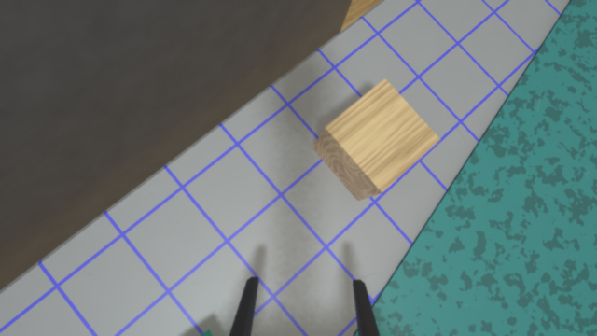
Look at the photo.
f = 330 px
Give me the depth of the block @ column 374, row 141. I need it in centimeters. 15.0 centimetres
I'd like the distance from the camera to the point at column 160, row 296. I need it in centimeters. 16.4 centimetres
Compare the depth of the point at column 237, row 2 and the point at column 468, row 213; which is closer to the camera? the point at column 468, row 213
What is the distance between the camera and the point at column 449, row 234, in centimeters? 18.2 centimetres
